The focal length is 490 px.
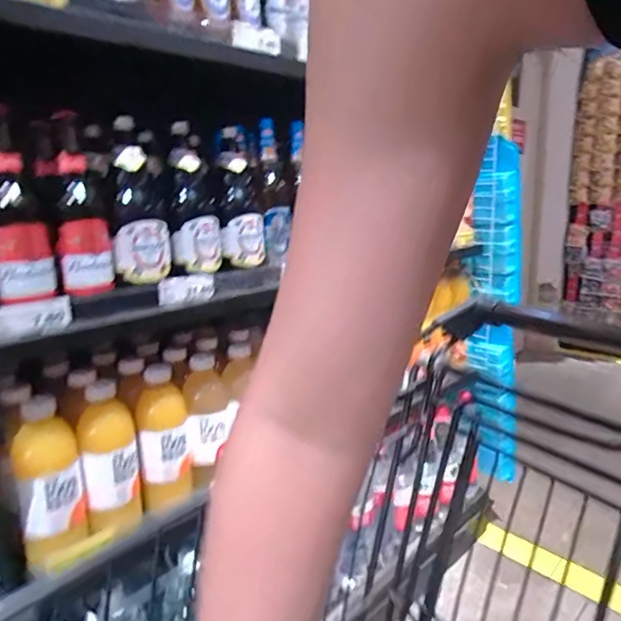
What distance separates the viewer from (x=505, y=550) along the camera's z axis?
1.274 feet

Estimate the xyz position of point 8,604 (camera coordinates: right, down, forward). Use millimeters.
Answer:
(-404, 395, 653)

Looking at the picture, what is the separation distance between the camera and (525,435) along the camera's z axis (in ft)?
1.349

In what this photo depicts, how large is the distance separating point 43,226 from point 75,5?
0.866ft

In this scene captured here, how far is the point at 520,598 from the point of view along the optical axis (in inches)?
14.75

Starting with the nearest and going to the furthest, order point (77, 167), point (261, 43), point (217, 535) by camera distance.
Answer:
point (217, 535) < point (77, 167) < point (261, 43)

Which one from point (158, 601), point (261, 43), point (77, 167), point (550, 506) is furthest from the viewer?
point (158, 601)

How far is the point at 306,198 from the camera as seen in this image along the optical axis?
0.269 metres

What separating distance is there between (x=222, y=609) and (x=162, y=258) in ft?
1.782

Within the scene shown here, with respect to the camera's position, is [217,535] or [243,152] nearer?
[217,535]

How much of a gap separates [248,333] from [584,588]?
2.482ft

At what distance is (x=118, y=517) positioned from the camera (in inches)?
28.73

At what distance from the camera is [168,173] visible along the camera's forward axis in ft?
2.633

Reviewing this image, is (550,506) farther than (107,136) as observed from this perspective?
No

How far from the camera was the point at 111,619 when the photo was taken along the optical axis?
79.6 cm

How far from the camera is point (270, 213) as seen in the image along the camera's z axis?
875 mm

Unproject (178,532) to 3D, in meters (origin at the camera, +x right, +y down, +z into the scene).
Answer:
(-0.238, 0.401, 0.877)

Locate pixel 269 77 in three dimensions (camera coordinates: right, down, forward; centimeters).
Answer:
(-7.1, -40.1, 84.0)

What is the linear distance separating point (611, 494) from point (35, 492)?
671 millimetres

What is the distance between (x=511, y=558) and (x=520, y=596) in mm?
27

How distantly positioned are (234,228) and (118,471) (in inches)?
16.34

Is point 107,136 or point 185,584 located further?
point 185,584

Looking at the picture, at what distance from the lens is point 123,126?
0.676 metres
